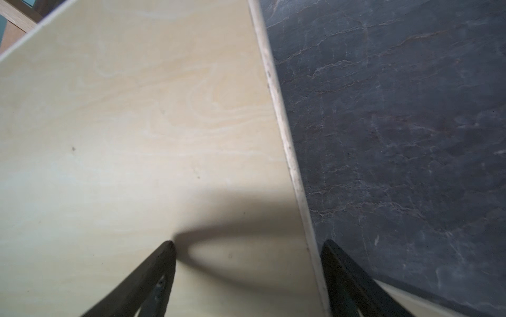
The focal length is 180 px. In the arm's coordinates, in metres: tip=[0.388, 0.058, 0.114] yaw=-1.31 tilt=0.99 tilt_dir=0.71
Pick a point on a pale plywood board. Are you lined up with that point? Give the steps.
Pale plywood board: at (145, 147)
Spot straight below the gripper: (250, 255)
Gap right in the image ≈ -0.029 m
Gap up in the image ≈ 0.046 m
Image right, in the arm's axes = (cos(yaw), sin(yaw)) = (cos(-1.31), sin(-1.31)) = (0.258, -0.966)
Image up, in the arm's axes = (-sin(yaw), cos(yaw)) = (0.966, 0.258)
Move = gap right · image right + gap up · image up = -0.029 · (0.258, -0.966) + 0.046 · (0.966, 0.258) = (0.037, 0.040) m
Target = tip + move = (0.388, 0.058) + (0.037, 0.040) = (0.425, 0.098) m
Distance to move = √(0.037² + 0.040²) = 0.054 m
Lined up (within 0.02 m)? 0.054 ≥ 0.02, so no
